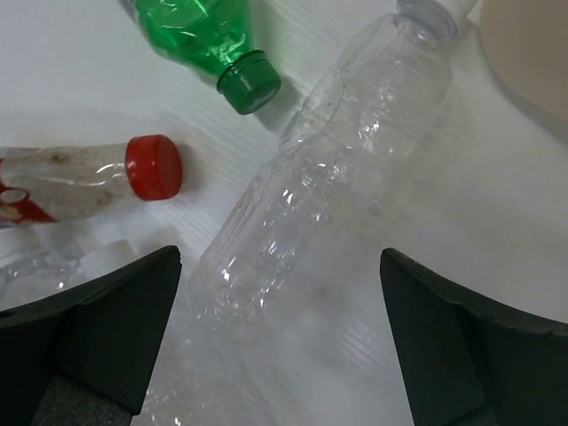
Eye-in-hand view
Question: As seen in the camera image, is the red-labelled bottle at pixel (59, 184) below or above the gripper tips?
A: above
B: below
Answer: A

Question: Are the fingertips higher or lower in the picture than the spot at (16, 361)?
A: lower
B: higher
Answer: B

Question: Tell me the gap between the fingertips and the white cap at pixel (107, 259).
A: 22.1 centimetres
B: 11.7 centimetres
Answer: B

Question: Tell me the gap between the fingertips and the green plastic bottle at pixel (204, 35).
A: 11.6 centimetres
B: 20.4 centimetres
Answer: A

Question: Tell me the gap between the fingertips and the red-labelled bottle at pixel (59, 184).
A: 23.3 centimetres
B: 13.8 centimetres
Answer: B

